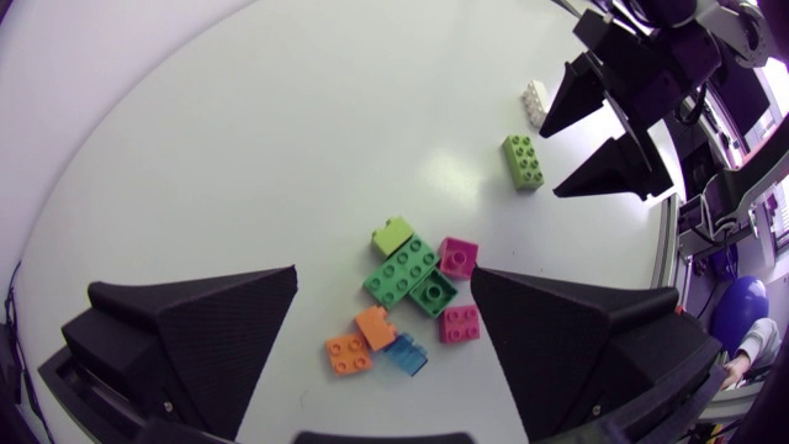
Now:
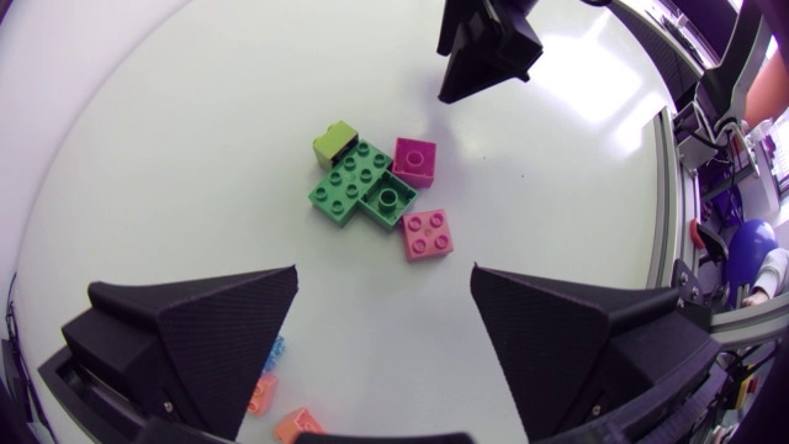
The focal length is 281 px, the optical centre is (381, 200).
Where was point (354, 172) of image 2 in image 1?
[406, 266]
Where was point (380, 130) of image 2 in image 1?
[430, 224]
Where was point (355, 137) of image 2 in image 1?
[411, 235]
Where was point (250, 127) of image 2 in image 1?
[302, 195]
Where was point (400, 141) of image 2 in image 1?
[447, 240]
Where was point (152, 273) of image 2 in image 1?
hidden
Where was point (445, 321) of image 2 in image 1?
[463, 389]
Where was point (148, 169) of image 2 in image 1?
[187, 213]
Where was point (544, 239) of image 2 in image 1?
hidden
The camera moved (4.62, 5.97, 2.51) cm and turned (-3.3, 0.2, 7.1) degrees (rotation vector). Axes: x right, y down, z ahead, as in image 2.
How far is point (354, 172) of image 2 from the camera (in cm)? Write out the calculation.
Match in image 1: (406, 266)
Lens distortion: small
Corrected for the turn = (406, 266) rotated by (3.3, -0.2, -7.1) degrees = (412, 246)
Shift in y = 246 − 172 = 74 px
Pixels from centre = 246 − 200 = 46 px
Depth = (focal length × move down − pixels from centre × move ahead) / shift = (281 × 5.97 − 46 × 2.51) / 74 = (1677.57 − 115.46) / 74 = 1562.11 / 74 = 21.1 cm
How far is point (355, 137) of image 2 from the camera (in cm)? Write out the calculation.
Match in image 1: (411, 235)
Lens distortion: small
Corrected for the turn = (411, 235) rotated by (3.3, -0.2, -7.1) degrees = (413, 215)
Shift in y = 215 − 137 = 78 px
Pixels from centre = 215 − 200 = 15 px
Depth = (focal length × move down − pixels from centre × move ahead) / shift = (281 × 5.97 − 15 × 2.51) / 78 = (1677.57 − 37.65) / 78 = 1639.92 / 78 = 21.0 cm
